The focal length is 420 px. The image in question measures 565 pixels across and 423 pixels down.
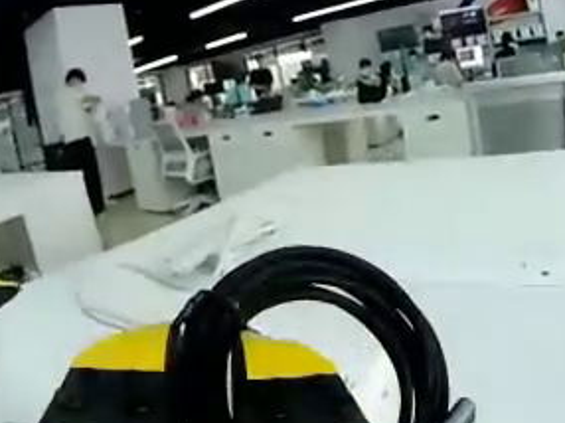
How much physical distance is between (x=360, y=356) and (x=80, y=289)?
0.440 metres

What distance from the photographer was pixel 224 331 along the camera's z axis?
0.113 meters

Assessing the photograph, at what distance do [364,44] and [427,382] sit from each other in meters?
5.522

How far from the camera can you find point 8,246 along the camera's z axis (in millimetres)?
1838

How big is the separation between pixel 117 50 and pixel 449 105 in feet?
12.917

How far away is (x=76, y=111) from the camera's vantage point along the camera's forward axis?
4195 mm

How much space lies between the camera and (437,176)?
0.883 m

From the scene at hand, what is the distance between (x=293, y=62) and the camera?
16.420ft

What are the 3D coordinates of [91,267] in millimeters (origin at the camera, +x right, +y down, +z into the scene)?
(-324, 106, 666)

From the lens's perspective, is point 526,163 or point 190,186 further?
point 190,186

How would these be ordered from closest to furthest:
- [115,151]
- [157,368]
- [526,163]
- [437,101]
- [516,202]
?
[157,368] → [516,202] → [526,163] → [437,101] → [115,151]

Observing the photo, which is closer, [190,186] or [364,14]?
[190,186]

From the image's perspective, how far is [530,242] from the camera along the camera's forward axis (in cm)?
49.0

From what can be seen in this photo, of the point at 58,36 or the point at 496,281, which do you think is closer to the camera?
the point at 496,281

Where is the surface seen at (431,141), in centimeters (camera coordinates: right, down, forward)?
(87.0, -37.3, 228.2)

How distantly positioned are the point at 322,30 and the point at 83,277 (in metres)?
5.132

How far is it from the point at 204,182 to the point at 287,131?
1.021m

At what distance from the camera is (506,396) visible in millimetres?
275

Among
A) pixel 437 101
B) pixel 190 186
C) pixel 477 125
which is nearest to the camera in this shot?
pixel 477 125

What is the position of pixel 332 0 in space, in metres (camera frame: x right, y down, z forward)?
(0.735, -2.645, 4.855)

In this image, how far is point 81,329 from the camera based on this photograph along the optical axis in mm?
480

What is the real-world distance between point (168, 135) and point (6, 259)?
77.31 inches

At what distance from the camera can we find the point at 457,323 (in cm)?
38.0
